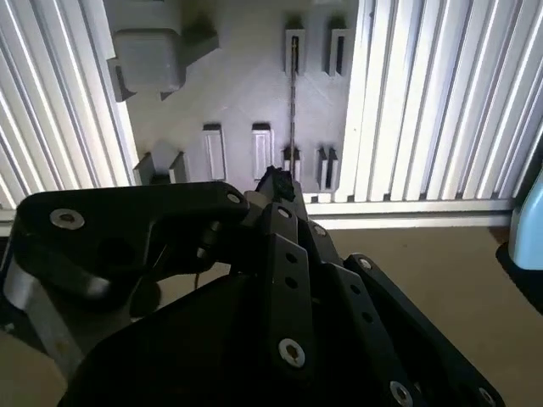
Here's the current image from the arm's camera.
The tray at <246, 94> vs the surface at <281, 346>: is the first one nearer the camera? no
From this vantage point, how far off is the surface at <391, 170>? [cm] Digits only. 35.4
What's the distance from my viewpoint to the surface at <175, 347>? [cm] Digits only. 6.2
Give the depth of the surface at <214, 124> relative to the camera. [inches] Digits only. 12.6
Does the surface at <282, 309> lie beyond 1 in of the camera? yes
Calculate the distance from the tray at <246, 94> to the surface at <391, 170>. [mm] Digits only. 171
